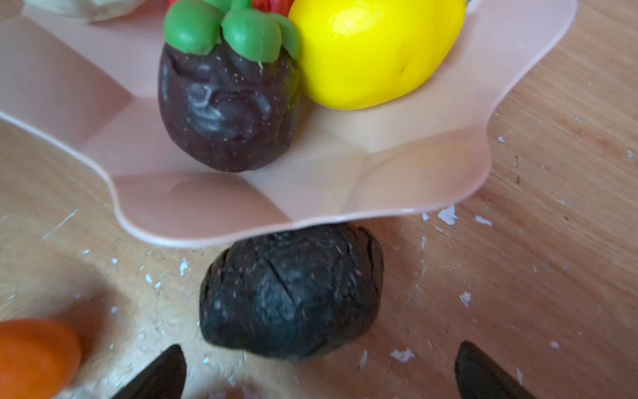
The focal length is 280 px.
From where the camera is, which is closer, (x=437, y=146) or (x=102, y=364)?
(x=437, y=146)

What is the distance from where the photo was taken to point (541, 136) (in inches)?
7.03

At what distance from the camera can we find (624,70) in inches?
7.61

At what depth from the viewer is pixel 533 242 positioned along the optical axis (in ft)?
0.530

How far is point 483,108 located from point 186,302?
6.71 inches

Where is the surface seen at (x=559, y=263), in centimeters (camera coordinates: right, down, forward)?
(13.9, 3.5, 15.9)

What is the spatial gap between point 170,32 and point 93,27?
0.255ft

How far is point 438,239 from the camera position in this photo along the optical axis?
0.527 ft

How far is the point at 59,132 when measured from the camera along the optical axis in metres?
0.113

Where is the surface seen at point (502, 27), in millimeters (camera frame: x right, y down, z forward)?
(89, -77, 133)

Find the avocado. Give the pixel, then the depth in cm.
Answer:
(290, 292), 9.8 cm

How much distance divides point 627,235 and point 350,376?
0.596 feet

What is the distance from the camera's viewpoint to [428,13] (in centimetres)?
11.5

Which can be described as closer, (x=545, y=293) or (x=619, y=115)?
(x=545, y=293)

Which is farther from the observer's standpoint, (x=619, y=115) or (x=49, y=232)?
(x=619, y=115)

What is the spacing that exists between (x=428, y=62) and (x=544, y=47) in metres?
0.047

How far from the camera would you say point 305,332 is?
3.87 inches

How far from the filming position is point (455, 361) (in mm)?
144
